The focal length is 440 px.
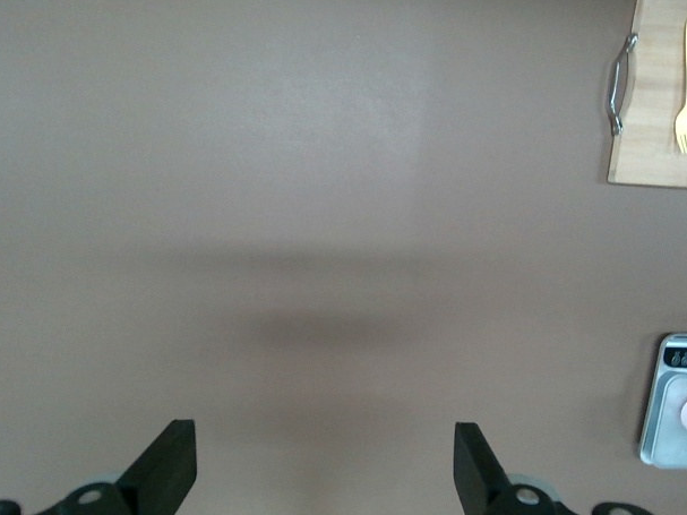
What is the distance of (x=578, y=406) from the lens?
24.53 inches

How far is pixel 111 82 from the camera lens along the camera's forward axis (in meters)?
0.515

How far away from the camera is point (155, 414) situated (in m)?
0.596

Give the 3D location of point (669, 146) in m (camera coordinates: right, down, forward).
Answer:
(0.417, -0.142, 0.549)

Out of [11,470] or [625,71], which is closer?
[625,71]

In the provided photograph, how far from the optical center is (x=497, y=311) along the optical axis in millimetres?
589

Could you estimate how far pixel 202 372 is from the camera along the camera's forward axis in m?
0.587

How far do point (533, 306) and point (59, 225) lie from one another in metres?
0.619

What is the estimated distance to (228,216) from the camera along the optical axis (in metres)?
0.550

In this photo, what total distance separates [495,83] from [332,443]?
0.524 meters

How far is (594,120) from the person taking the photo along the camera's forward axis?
1.795ft

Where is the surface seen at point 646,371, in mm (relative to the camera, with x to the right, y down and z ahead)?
(440, 166, 617)

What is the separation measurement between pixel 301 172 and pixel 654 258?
0.491 m

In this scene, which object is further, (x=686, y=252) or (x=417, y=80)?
(x=686, y=252)

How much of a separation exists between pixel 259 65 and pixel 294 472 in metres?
0.545

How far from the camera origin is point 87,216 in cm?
54.2

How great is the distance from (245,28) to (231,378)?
0.436 meters

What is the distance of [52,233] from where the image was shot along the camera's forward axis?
21.42 inches

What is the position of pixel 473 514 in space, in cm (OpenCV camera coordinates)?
(3.6, 7.2, 11.9)

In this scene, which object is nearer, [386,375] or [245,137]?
[245,137]

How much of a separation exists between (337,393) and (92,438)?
34.1 centimetres
